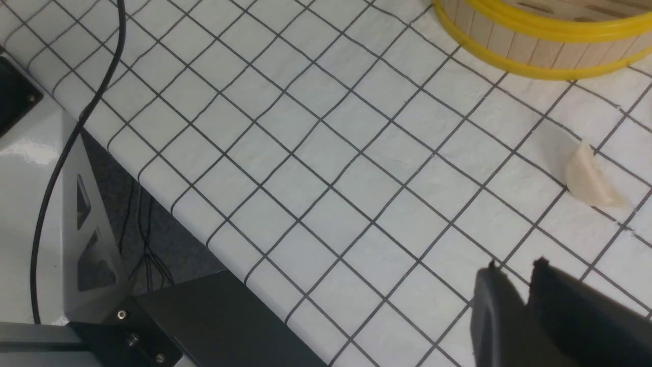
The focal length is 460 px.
The distance from the camera to the spot at (376,84) is 418 millimetres.
Going straight from the spot at (333,134) to the spot at (401,55) covers 98 millimetres.
The range from the camera to the spot at (334,39) is 441 millimetres.
In this image, the depth of the spot at (425,164) is roughly 387 millimetres.
The spot at (401,55) lies at roughly 424 millimetres from the camera.
